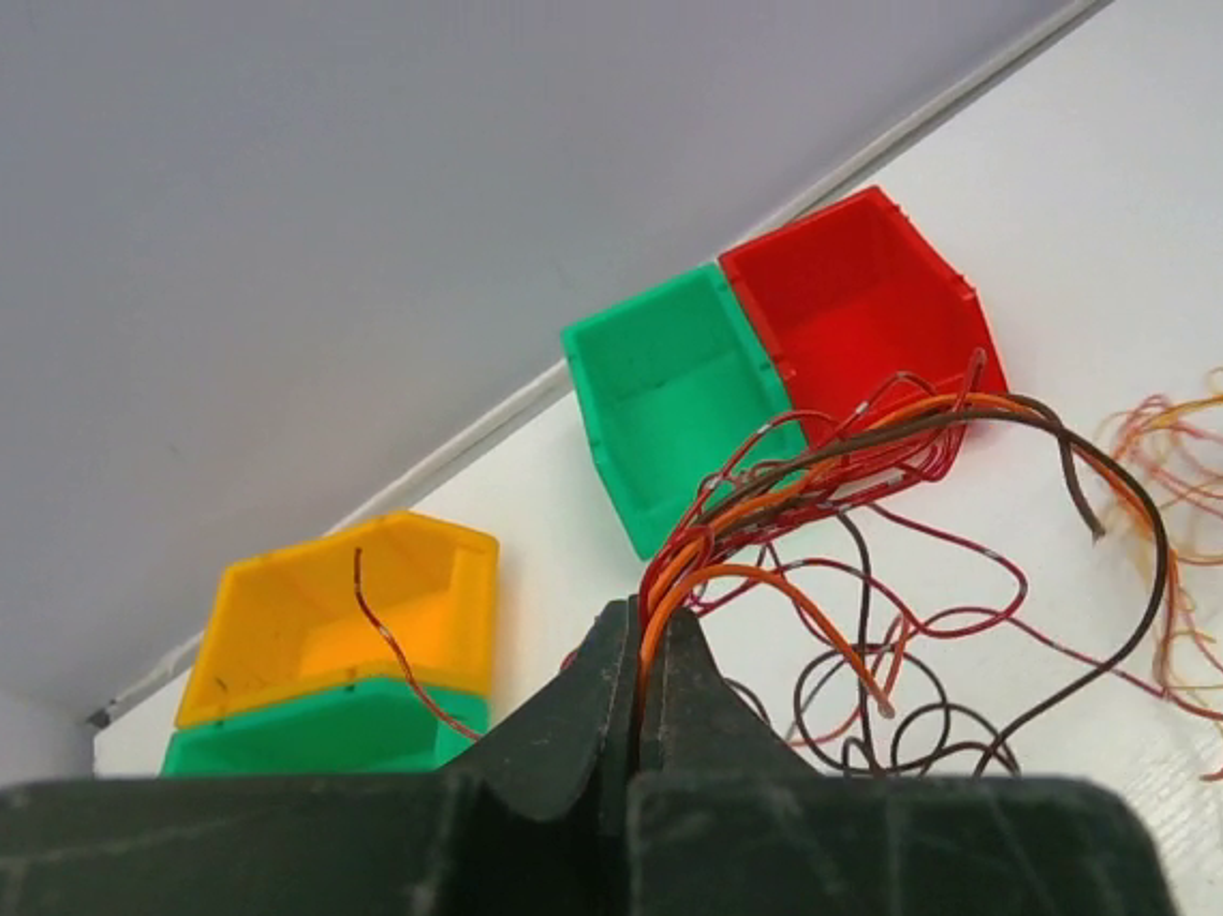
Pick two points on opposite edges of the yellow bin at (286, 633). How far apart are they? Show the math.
Real size: about 18.1 cm
Edge pixels: (210, 628), (494, 599)
Apparent size = sqrt((494 - 210)^2 + (628 - 599)^2) = 285 px
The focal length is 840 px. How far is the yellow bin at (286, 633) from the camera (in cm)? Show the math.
Depth = focal length * real size / apparent size = 840 * 18.1 / 285 = 53.3 cm
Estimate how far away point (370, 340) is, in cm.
61.3
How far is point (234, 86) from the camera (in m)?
0.484
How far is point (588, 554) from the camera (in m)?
0.566
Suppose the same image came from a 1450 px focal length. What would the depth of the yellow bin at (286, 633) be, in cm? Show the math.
Depth = focal length * real size / apparent size = 1450 * 18.1 / 285 = 92.1 cm
